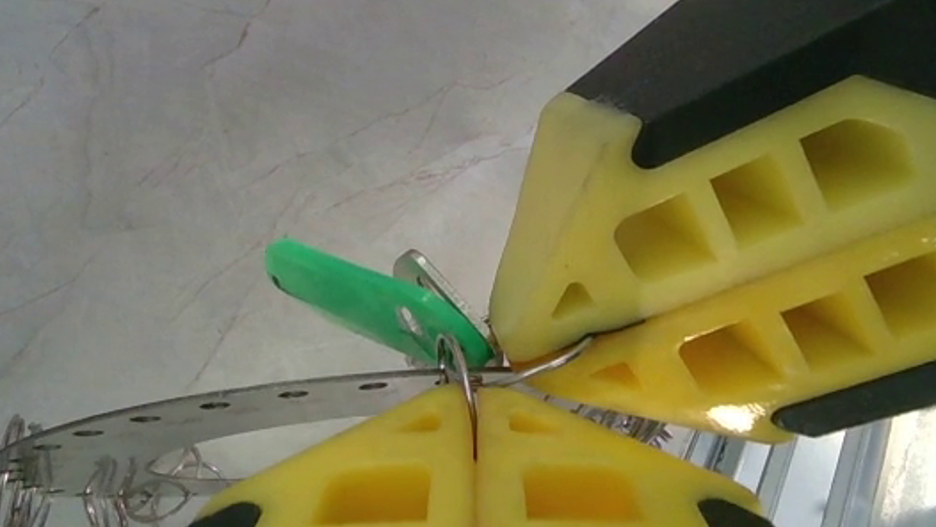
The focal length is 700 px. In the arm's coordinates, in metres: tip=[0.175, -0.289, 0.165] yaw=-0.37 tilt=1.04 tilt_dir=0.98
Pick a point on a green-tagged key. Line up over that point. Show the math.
Green-tagged key: at (379, 307)
Going straight down, the gripper lands at: (307, 517)
Offset right in the image ≈ -0.012 m (measured parallel to the ground, though from here the point appears right of the landing spot)
Offset up in the image ≈ 0.019 m
Image right, in the arm's axes = (cos(yaw), sin(yaw)) = (cos(-0.37), sin(-0.37)) = (0.932, -0.362)
Image up, in the arm's axes = (-sin(yaw), cos(yaw)) = (0.362, 0.932)
Move = offset right × image right + offset up × image up = -0.012 × (0.932, -0.362) + 0.019 × (0.362, 0.932) = (-0.004, 0.022) m
New position = tip + move = (0.175, -0.289) + (-0.004, 0.022) = (0.171, -0.267) m
Length of the move = √((-0.004)² + 0.022²) = 0.022 m
Lined up before moving (within 0.02 m)? 0.022 ≥ 0.02, so no
